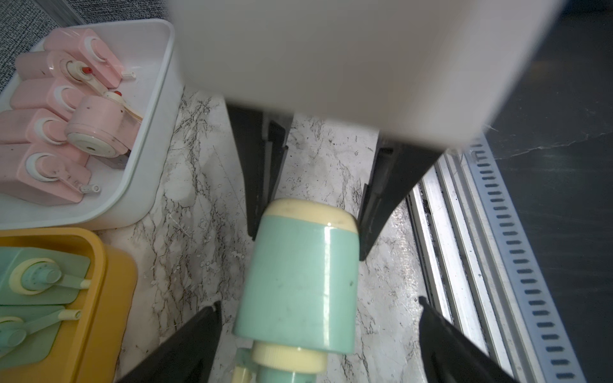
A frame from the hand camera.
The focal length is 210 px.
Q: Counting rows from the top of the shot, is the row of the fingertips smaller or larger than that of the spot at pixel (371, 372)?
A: smaller
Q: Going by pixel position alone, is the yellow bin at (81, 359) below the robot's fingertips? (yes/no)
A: yes
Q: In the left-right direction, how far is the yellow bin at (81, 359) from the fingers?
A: 8.4 inches left
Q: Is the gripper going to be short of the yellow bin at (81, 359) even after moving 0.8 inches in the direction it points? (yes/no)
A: yes
